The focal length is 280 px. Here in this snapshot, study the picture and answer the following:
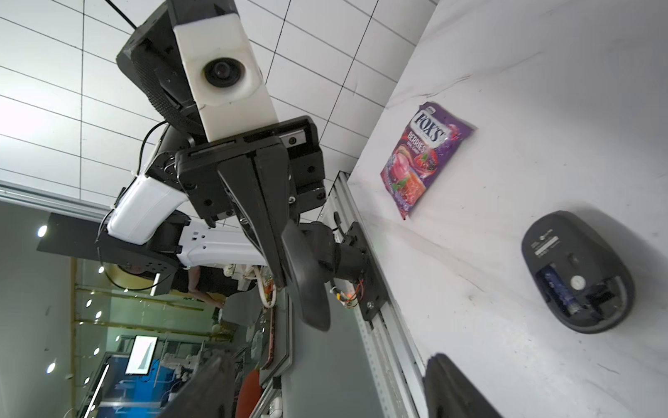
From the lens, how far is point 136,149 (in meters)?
0.667

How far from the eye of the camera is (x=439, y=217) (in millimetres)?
410

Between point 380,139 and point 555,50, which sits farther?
point 380,139

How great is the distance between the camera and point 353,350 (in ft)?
1.688

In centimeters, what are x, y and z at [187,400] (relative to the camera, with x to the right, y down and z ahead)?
(-3.7, 4.6, 7.1)

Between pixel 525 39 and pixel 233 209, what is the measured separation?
40.6cm

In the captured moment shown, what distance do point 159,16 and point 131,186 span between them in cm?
24.7

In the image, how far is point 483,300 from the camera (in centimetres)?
31.7

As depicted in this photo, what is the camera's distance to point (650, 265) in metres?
0.210

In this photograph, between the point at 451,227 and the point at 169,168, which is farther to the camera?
the point at 451,227

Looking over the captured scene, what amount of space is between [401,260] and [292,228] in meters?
0.349

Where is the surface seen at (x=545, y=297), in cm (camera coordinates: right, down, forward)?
(18.2, 7.1, 24.3)

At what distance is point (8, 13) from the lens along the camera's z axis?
50.0 cm

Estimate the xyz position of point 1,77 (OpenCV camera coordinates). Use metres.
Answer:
(-0.670, -0.246, 0.548)

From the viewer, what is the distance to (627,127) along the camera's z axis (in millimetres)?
242

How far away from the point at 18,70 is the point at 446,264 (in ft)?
2.842

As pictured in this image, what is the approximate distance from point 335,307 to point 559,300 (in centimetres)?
44.6

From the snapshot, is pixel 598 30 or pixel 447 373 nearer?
pixel 447 373

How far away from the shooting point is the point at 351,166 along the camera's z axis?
789mm

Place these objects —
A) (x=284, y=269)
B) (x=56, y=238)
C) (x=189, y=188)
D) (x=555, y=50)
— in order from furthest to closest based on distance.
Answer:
(x=56, y=238) > (x=555, y=50) > (x=189, y=188) > (x=284, y=269)

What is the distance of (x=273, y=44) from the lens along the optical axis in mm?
604

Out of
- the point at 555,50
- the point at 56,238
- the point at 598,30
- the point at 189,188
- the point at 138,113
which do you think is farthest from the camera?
the point at 56,238

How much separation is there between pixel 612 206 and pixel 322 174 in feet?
0.823
